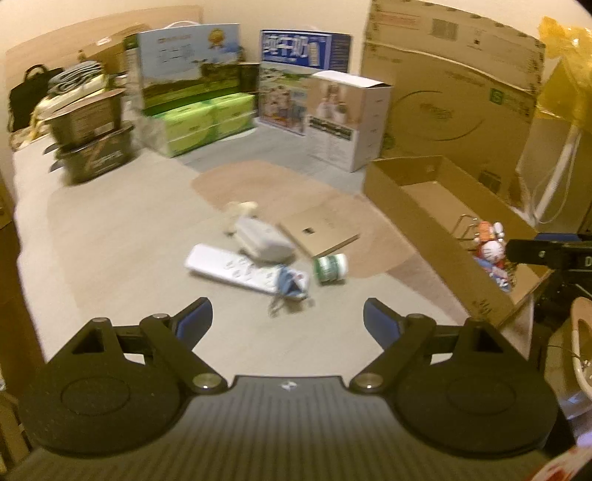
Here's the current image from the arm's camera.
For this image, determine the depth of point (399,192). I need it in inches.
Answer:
Maybe 15.4in.
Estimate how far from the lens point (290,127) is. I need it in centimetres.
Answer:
About 69.4cm from the camera.
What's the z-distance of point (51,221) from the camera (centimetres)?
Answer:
Point (51,221) sits about 38.5cm away.
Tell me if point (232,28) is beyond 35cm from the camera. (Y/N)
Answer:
Y
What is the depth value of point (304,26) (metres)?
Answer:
Point (304,26) sits about 1.104m away.
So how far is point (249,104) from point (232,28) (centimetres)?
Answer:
21.8cm or so.
